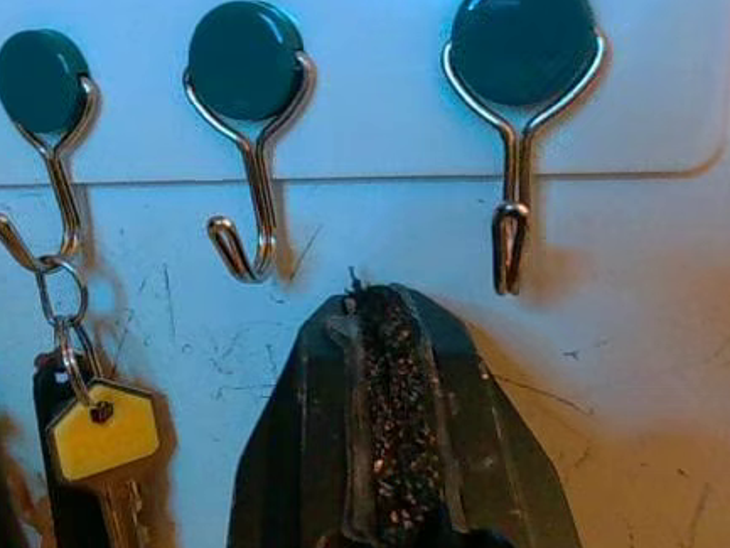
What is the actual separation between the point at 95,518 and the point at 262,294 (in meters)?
0.058

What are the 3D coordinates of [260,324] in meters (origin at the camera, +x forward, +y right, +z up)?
(0.126, -0.020, -0.009)

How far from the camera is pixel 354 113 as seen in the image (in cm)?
10.9

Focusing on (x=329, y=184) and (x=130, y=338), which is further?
(x=130, y=338)

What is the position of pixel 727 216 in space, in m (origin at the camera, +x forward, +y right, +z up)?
(0.101, 0.051, 0.008)

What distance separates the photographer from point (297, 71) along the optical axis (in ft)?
0.345

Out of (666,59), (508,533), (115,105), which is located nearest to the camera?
(508,533)

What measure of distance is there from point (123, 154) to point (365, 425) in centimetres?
7.4

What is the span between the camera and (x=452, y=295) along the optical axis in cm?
11.4

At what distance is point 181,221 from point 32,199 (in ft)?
0.113

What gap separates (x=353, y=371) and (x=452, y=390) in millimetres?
12

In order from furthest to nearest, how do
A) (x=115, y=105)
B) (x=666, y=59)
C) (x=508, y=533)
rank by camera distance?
(x=115, y=105), (x=666, y=59), (x=508, y=533)

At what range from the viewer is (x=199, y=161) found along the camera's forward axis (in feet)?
0.389

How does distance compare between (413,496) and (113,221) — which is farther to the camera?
(113,221)

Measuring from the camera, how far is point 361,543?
0.225ft

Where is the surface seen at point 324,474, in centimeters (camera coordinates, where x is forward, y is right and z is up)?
(7.3, -0.4, -2.1)

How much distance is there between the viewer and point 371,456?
0.075 meters

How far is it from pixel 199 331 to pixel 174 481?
0.036 m

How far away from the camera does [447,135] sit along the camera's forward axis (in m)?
0.105

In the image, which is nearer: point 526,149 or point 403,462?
point 403,462

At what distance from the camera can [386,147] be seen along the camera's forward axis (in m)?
0.109

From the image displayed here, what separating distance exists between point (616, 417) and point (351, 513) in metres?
0.061

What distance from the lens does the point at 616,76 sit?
97 mm
